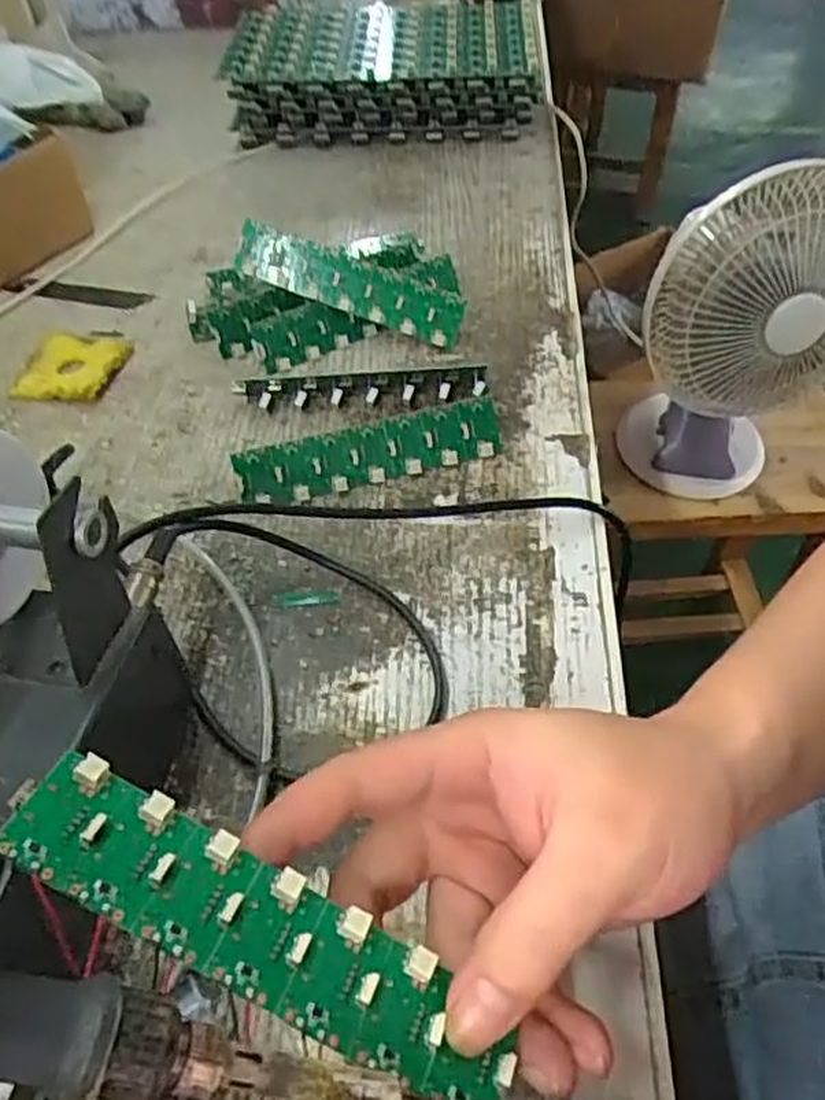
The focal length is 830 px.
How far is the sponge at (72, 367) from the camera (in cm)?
49.6
